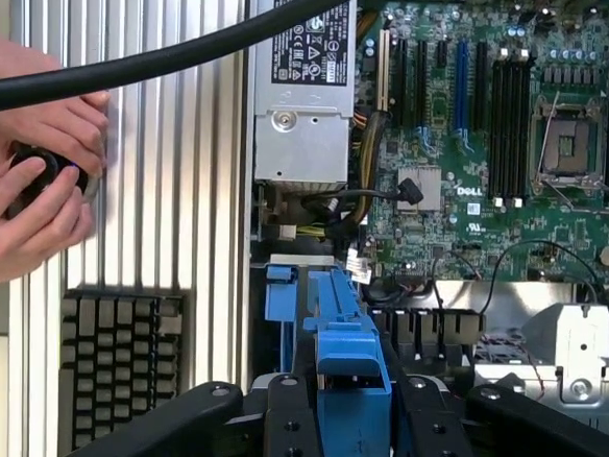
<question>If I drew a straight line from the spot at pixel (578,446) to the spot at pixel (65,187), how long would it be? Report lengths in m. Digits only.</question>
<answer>0.426</answer>
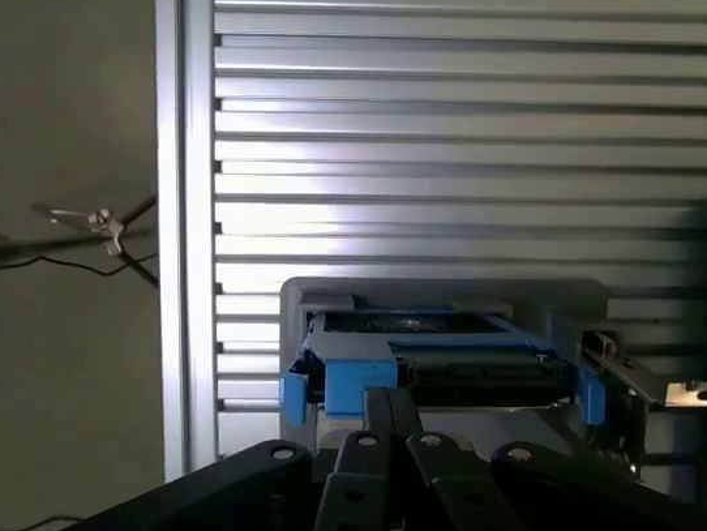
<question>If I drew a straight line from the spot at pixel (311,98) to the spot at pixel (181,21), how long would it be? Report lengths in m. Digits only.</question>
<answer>0.098</answer>
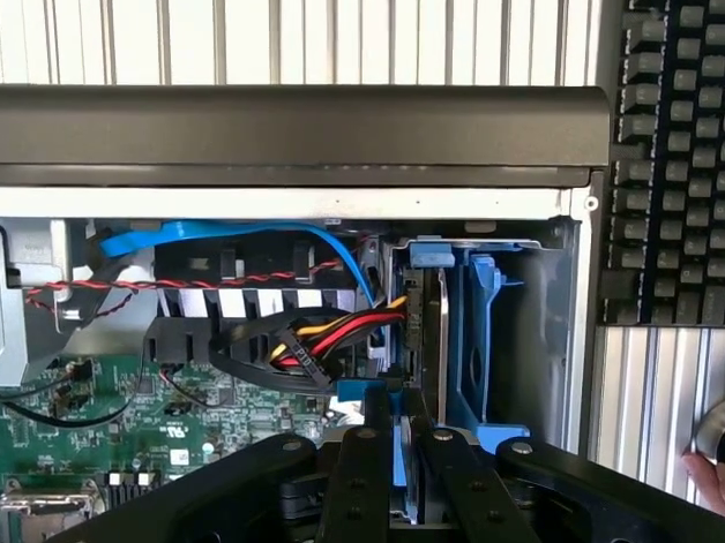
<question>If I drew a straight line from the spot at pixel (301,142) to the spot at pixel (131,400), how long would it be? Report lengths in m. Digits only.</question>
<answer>0.250</answer>
